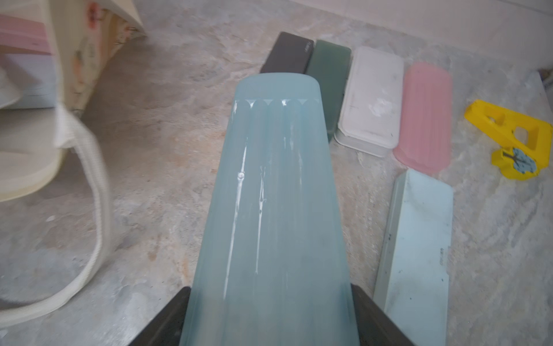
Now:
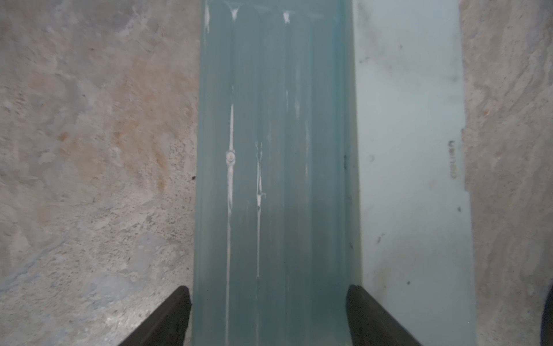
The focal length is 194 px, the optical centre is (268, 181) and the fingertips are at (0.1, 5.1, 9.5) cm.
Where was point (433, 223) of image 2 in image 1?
[427, 279]
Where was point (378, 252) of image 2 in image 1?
[398, 277]
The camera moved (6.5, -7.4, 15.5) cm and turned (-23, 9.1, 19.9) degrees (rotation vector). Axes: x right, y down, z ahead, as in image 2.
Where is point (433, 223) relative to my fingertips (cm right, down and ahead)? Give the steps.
In image 1: (427, 279)
Lens distortion: small, but non-square pixels can throw off triangulation
Depth ≈ 10.4 cm
Right of the camera ≈ 8.9 cm
Down from the camera ≈ 2.1 cm
Offset = (right, down, depth) − fingertips = (8.9, 2.1, 10.4) − (0.1, 5.1, 9.5) = (8.8, -3.0, 0.9) cm
If I closed now, would that point be between the fingertips? no
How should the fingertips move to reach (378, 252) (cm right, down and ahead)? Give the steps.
In image 1: (398, 277)
Lens distortion: small, but non-square pixels can throw off triangulation
Depth ≈ 10.0 cm
Right of the camera ≈ 5.7 cm
Down from the camera ≈ 3.4 cm
Offset = (right, down, depth) − fingertips = (5.7, 3.4, 10.0) − (0.1, 5.1, 9.5) = (5.6, -1.7, 0.5) cm
If I closed now, would that point be between the fingertips? no
